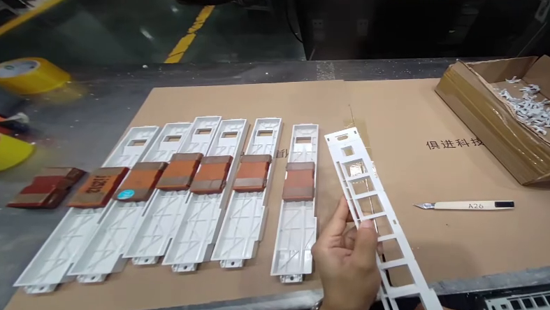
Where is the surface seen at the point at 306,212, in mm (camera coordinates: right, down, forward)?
(46, 115, 340)

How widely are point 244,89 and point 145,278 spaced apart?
48.6 centimetres

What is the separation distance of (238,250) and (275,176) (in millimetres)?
147

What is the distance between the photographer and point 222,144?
0.48m

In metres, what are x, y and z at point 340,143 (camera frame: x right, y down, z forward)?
(0.078, -0.019, 0.266)

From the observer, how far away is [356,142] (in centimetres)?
25.4

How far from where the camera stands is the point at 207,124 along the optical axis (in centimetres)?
51.9

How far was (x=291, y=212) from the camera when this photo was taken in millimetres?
346

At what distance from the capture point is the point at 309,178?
0.35 metres

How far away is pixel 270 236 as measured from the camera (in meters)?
0.34

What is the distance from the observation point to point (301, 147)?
420 mm

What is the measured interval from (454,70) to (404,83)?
0.387 ft

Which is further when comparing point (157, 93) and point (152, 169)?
point (157, 93)

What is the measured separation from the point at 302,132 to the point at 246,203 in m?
0.19

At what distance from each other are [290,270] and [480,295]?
0.51 m

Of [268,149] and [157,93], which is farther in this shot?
[157,93]

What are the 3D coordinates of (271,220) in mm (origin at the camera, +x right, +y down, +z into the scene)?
(-3, 128, 352)

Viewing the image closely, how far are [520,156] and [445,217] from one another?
188 millimetres

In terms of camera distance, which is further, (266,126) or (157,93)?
(157,93)

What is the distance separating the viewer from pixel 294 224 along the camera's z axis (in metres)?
0.33

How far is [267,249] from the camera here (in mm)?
330
